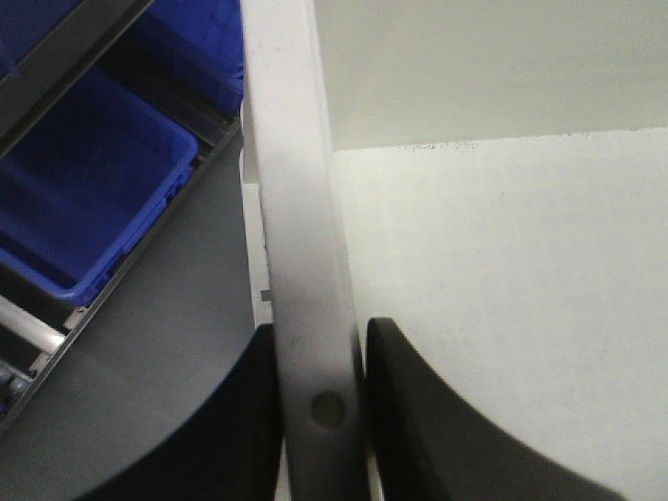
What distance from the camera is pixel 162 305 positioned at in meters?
1.028

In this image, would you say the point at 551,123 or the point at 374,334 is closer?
the point at 374,334

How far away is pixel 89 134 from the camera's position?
1.060 metres

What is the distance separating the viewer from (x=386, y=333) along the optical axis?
0.103 m

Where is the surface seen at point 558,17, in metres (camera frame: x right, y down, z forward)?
(0.107, -0.094, 0.234)

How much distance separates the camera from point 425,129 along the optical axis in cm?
32.6

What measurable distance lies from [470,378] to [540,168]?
14.9cm

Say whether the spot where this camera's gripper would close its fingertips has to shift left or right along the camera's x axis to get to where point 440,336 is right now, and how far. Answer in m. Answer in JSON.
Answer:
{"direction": "right", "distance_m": 0.073}

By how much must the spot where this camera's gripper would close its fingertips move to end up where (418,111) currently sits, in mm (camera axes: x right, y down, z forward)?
(56, -97, 181)

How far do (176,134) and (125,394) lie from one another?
0.480m

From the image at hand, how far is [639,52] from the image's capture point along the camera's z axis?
26.9cm

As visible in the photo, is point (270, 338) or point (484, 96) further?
point (484, 96)

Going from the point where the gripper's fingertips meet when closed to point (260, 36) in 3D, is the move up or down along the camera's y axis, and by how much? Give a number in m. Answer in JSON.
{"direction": "up", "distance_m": 0.069}

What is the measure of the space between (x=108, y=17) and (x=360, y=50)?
1.023ft

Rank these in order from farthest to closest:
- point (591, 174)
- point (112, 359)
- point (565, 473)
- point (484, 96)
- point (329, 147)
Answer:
1. point (112, 359)
2. point (591, 174)
3. point (484, 96)
4. point (329, 147)
5. point (565, 473)

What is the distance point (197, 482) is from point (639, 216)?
370 millimetres

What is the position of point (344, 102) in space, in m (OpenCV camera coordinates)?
(0.013, -0.067, 0.283)

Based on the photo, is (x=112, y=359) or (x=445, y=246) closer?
(x=445, y=246)

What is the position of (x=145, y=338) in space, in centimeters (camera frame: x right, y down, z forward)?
(-34.8, 22.5, 102.9)

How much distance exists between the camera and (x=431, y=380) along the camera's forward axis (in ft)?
0.285

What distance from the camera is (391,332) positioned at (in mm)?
103

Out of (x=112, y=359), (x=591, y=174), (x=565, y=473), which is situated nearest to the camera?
(x=565, y=473)

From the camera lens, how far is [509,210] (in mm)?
343

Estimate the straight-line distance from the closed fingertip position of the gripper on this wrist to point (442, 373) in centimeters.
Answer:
21.5

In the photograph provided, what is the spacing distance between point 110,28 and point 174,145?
1.752 ft

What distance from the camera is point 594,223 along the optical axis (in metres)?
0.347
